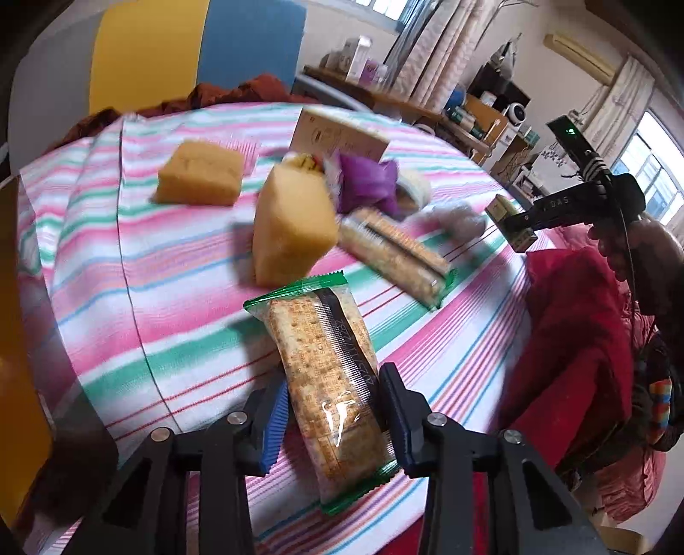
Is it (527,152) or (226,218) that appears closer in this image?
(226,218)

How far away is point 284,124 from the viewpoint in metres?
0.351

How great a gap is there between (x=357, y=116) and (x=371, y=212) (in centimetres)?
37.3

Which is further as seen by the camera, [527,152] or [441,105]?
[527,152]

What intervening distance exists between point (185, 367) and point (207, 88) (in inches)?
28.89

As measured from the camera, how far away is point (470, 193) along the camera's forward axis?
17.13 inches

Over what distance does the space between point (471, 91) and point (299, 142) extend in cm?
229.9

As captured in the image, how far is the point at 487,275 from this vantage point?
260 millimetres

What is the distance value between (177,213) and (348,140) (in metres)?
0.174

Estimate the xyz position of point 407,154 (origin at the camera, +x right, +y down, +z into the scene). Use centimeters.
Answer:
(12.0, -22.7, 43.8)

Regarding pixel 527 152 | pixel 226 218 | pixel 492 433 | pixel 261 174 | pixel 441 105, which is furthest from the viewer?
pixel 527 152

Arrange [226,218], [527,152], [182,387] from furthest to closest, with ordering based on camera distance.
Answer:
[527,152] > [226,218] > [182,387]

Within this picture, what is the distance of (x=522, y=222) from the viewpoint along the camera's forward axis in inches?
10.57

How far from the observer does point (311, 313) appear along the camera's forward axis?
0.120 meters

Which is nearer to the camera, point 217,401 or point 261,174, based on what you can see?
point 217,401

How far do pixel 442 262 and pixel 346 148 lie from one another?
14.7 centimetres

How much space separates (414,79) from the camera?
1181mm

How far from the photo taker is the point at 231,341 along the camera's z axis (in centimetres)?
12.6

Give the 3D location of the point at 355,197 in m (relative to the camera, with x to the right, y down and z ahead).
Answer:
(0.012, -0.070, 0.224)

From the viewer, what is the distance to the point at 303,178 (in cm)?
15.6

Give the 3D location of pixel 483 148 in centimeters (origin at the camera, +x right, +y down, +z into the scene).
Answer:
(94.1, -88.3, 143.0)

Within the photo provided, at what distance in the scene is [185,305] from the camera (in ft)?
0.424

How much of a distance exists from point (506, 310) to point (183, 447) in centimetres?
28.0
